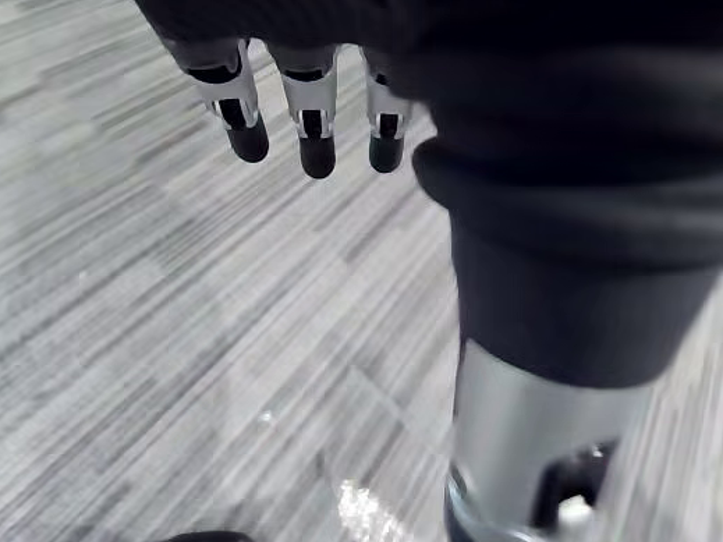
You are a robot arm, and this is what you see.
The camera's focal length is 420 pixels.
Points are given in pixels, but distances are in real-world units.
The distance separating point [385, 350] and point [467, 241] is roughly 24.1 inches.
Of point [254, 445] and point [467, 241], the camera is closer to point [467, 241].
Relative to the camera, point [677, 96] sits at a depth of 2.6 inches.
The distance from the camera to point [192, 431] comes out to 20.8 inches.
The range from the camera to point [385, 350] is 26.7 inches.
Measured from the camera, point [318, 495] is 22.0 inches away.
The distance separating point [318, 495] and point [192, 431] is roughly 7.2 inches.
